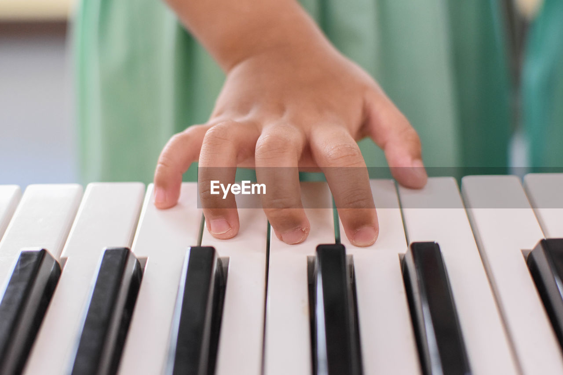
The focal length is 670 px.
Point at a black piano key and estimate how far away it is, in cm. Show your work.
Location: (433, 311)
Opposite edges: (418, 242), (448, 374)
Size in pixels = sqrt((448 - 418)**2 + (374 - 242)**2) = 135 px
Actual size ~ 4.6 cm
Depth = focal length * actual size / size in pixels = 670 * 4.6 / 135 = 22.8 cm
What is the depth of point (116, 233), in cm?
26.6
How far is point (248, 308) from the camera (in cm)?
23.8
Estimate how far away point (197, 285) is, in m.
0.235
